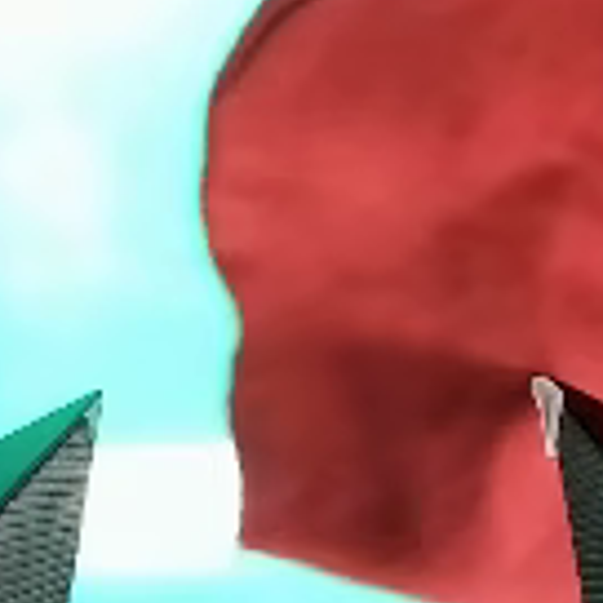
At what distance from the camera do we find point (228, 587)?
0.24 m

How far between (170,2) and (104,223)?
0.132ft

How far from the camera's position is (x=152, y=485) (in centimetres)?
21.8

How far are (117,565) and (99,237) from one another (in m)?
0.08

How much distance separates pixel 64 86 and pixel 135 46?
1.3 centimetres

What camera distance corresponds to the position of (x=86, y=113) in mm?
174

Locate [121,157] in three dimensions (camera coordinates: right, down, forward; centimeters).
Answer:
(-3.0, -2.4, 17.9)

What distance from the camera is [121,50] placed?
0.558 feet

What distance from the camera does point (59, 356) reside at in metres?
0.20

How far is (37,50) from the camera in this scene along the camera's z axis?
0.543 feet

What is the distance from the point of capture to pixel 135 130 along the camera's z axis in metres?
0.18

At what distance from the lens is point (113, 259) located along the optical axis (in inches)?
7.44

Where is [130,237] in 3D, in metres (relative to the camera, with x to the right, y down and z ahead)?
(-0.030, -0.011, 0.188)

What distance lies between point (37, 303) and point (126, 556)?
0.215ft

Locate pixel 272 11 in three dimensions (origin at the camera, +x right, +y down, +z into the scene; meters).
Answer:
(-0.005, -0.048, 0.174)

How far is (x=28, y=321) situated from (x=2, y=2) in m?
0.06

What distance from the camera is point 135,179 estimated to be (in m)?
0.18
